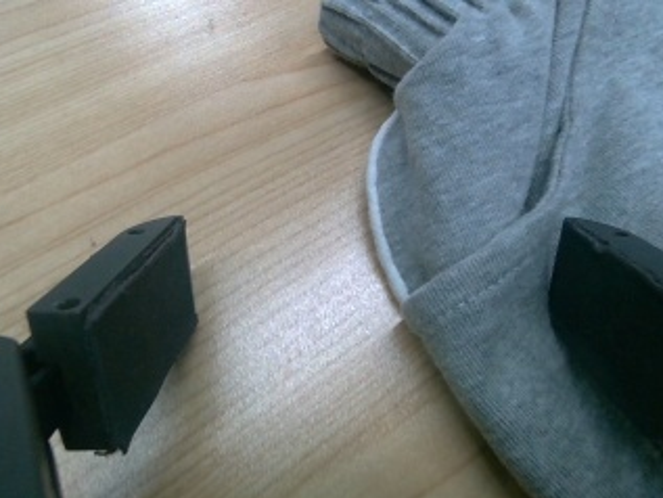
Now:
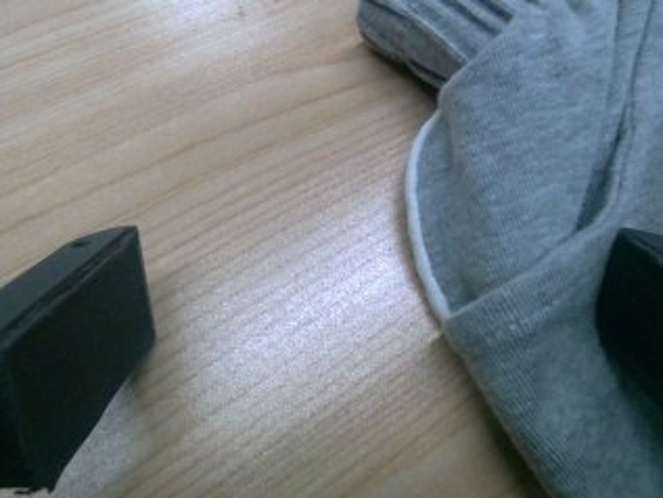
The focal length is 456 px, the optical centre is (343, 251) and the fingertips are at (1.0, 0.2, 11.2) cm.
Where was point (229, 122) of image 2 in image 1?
[200, 128]
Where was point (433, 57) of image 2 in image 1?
[389, 60]
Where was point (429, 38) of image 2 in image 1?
[384, 42]
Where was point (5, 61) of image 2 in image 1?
out of view
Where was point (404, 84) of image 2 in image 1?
[366, 87]
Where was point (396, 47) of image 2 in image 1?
[356, 52]
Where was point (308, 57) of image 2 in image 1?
[275, 65]
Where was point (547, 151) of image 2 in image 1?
[491, 142]
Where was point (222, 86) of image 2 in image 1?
[193, 95]
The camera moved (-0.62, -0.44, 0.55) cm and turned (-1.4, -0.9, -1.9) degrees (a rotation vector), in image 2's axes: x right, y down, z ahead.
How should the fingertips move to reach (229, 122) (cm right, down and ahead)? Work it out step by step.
In image 1: (200, 128)
Lens distortion: small
Corrected for the turn = (200, 128) rotated by (1.4, 0.9, 1.9) degrees = (211, 112)
Disparity in x = 211 - 229 = -18 px
Pixels from centre = 211 - 343 = -132 px
Depth = (focal length · move right - pixels from centre · move ahead) / disparity = (456 · (-0.62) - (-132) · 0.55) / (-18) = (-282.72 - (-72.6)) / (-18) = -210.12 / (-18) = 11.7 cm
Right of the camera = (x - centre x) · depth / focal length = (229 - 343) · 11.7 / 456 = -2.9 cm
Down from the camera = (y - centre y) · depth / focal length = (122 - 251) · 11.7 / 456 = -3.3 cm
Offset = (right, down, depth) - fingertips = (-2.9, -3.3, 11.7) - (1.0, 0.2, 11.2) = (-3.9, -3.5, 0.5) cm
Between the fingers? no
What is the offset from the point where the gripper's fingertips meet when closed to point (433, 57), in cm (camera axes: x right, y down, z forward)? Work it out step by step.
In image 1: (389, 60)
Lens distortion: small
Corrected for the turn = (389, 60) rotated by (1.4, 0.9, 1.9) degrees = (403, 48)
Disparity in x = 403 - 433 = -30 px
Pixels from centre = 403 - 343 = 60 px
Depth = (focal length · move right - pixels from centre · move ahead) / disparity = (456 · (-0.62) - 60 · 0.55) / (-30) = (-282.72 - 33) / (-30) = -315.72 / (-30) = 10.5 cm
Right of the camera = (x - centre x) · depth / focal length = (433 - 343) · 10.5 / 456 = 2.1 cm
Down from the camera = (y - centre y) · depth / focal length = (57 - 251) · 10.5 / 456 = -4.5 cm
Offset = (right, down, depth) - fingertips = (2.1, -4.5, 10.5) - (1.0, 0.2, 11.2) = (1.1, -4.7, -0.7) cm
Between the fingers? no
